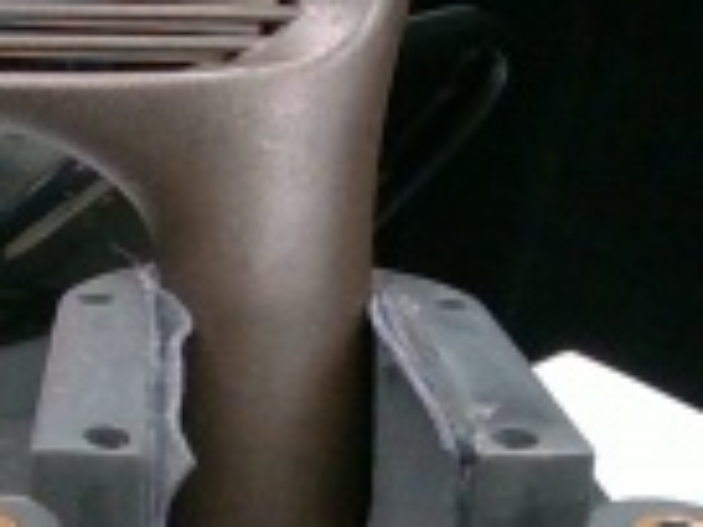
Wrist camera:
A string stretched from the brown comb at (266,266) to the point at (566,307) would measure 134.8 centimetres.
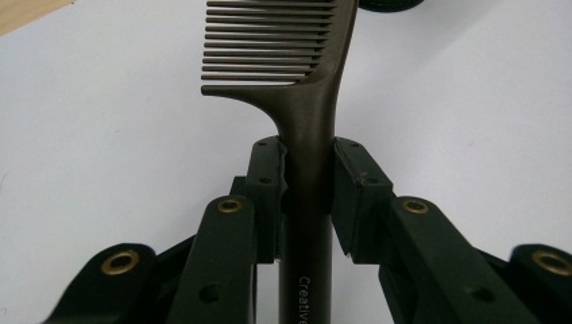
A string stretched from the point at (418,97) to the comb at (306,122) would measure 13.4 centimetres.
